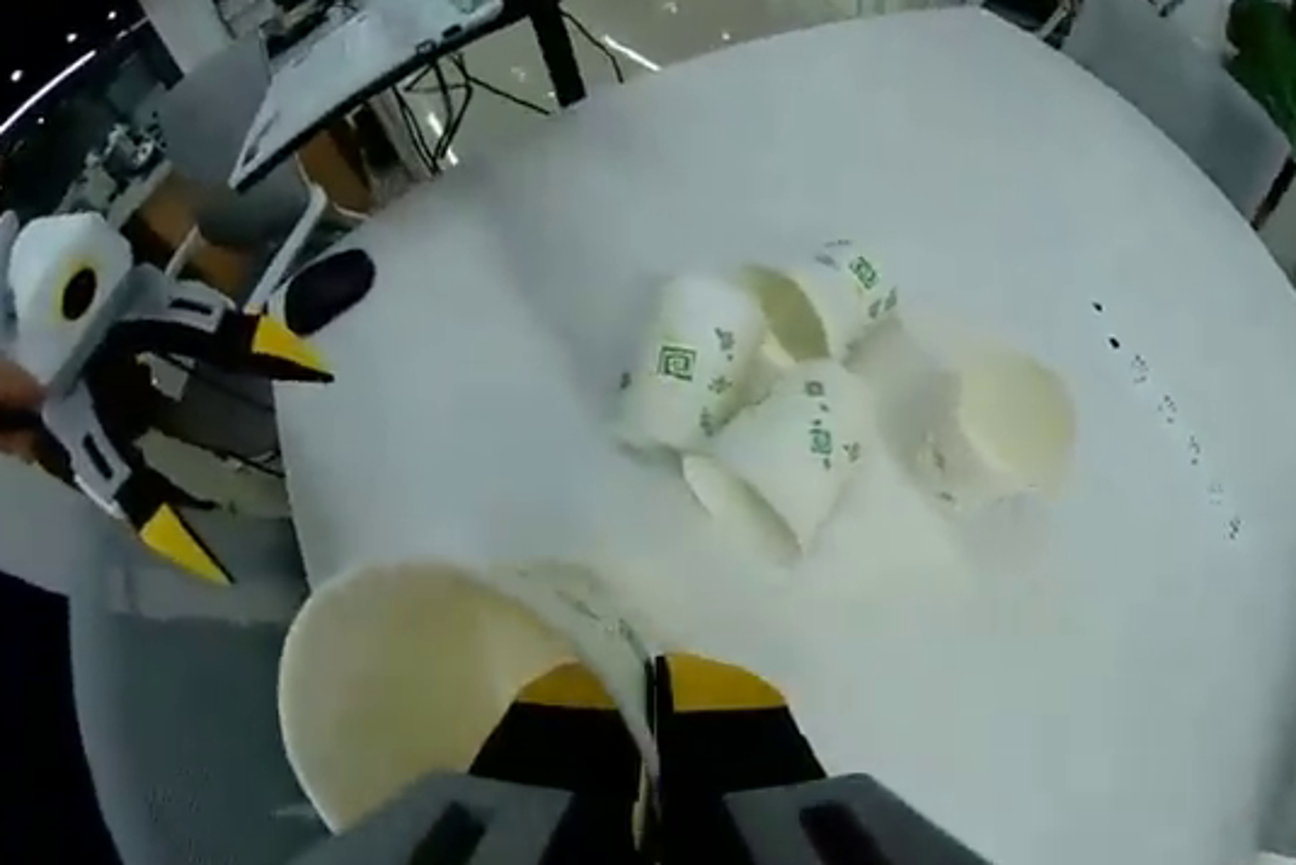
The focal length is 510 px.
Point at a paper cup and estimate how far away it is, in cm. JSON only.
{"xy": [781, 461], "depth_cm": 21.1}
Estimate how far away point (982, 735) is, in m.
0.190
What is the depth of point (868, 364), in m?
0.293
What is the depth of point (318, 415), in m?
0.341
